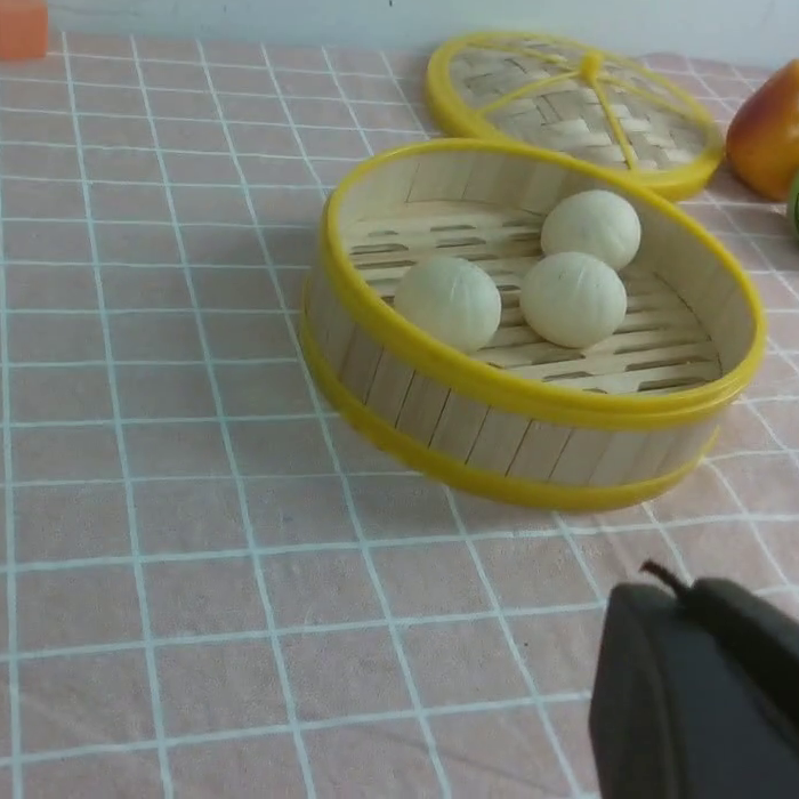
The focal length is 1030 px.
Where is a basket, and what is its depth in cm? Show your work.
Position in the image: (548, 426)
Edges: (321, 250), (729, 402)
Size in the image = sqrt((729 - 321)^2 + (402 - 250)^2) = 435 px
Actual size ≈ 19.2 cm
Distance from the camera = focal length * actual size / size in the image = 1030 * 19.2 / 435 = 45.5 cm
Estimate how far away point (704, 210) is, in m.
0.704
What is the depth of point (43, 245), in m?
0.545
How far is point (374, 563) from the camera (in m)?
0.428
